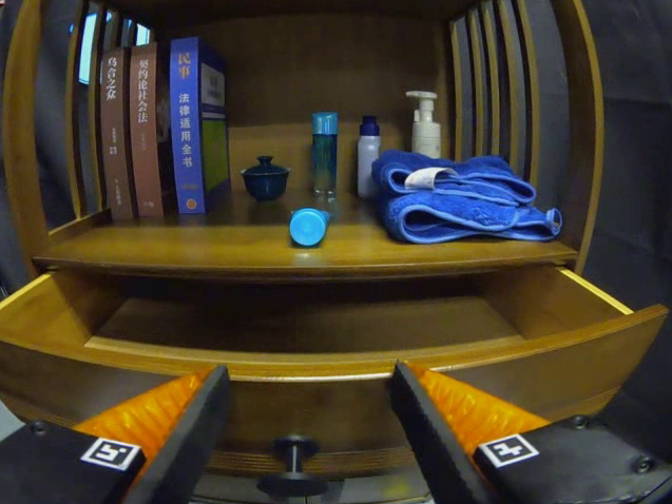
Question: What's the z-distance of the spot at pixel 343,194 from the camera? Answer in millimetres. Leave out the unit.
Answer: 528

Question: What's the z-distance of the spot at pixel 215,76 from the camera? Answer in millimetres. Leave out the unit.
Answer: 442

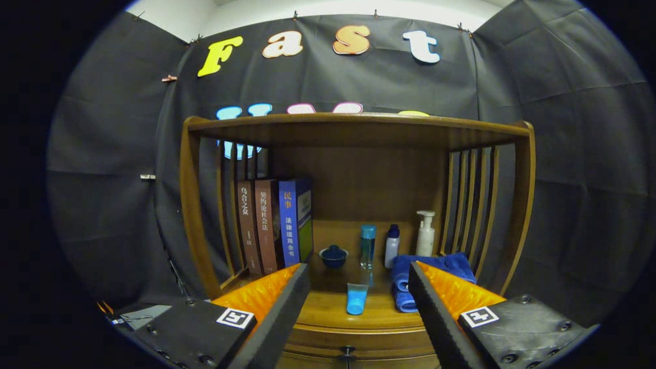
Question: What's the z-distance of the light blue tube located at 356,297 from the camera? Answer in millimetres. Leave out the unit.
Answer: 375

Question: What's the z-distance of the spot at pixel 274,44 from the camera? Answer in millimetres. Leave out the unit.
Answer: 911

